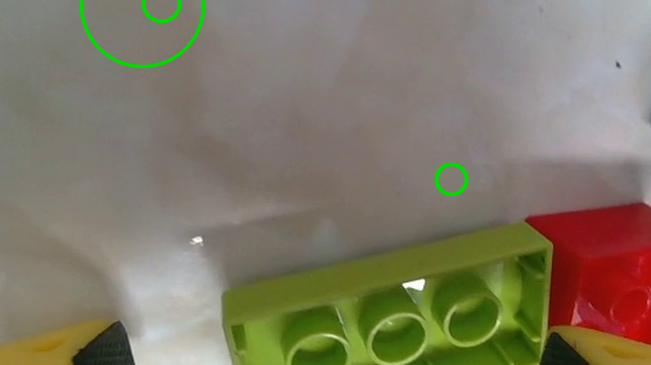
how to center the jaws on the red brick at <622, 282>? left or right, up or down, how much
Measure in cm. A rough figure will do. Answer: Right 5 cm; up 1 cm.
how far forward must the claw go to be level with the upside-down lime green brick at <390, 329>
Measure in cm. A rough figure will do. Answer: 1 cm.
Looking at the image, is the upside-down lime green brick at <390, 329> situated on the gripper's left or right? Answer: Right.
